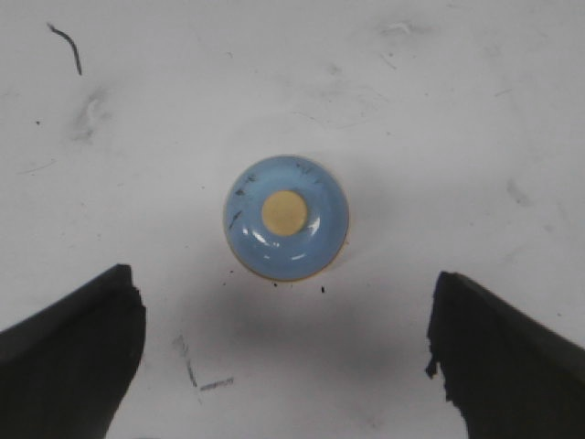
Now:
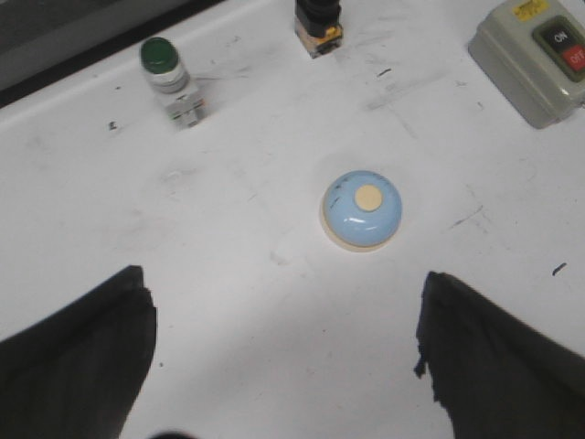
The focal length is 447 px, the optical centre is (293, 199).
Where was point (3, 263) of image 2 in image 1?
[143, 88]
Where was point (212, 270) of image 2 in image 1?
[421, 181]
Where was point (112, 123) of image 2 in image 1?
out of view
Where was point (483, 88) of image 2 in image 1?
out of view
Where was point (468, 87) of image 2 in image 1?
out of view
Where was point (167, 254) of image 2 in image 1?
[364, 141]
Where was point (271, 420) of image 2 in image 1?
hidden
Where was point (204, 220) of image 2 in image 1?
[425, 107]
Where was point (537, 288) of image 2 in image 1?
out of view
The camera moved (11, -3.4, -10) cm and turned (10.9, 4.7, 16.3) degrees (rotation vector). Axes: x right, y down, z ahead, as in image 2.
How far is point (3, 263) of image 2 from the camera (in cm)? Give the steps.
Match in image 1: (143, 88)
Lens distortion: small
Corrected for the turn = (143, 88) rotated by (-10.9, -4.7, -16.3) degrees = (91, 224)
Parallax in x = 91 - 3 = 88 px
Pixels from centre = 91 - 293 = -202 px
Depth = (focal length * move right - pixels from centre * move ahead) / parallax = (447 * 11 - (-202) * (-10)) / 88 = (4917 - 2020) / 88 = 2897 / 88 = 32.9 cm
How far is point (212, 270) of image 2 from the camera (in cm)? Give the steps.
Match in image 1: (421, 181)
Lens distortion: small
Corrected for the turn = (421, 181) rotated by (-10.9, -4.7, -16.3) degrees = (385, 235)
Parallax in x = 385 - 212 = 173 px
Pixels from centre = 385 - 293 = 92 px
Depth = (focal length * move right - pixels from centre * move ahead) / parallax = (447 * 11 - 92 * (-10)) / 173 = (4917 - (-920)) / 173 = 5837 / 173 = 33.7 cm
